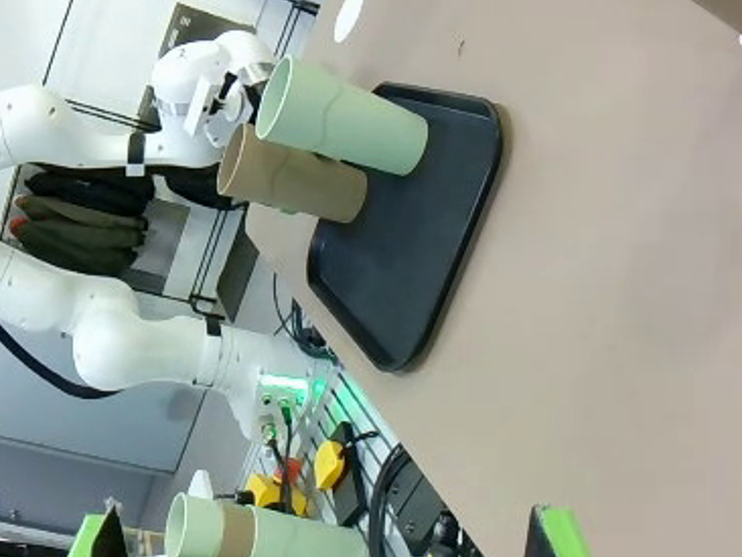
**Question:** Whats the length of the mint cup at (319, 114)
**Answer:** 17.1 centimetres

**Question:** Looking at the picture, what's the actual width of the mint cup at (319, 114)?
**Answer:** 7.4 centimetres

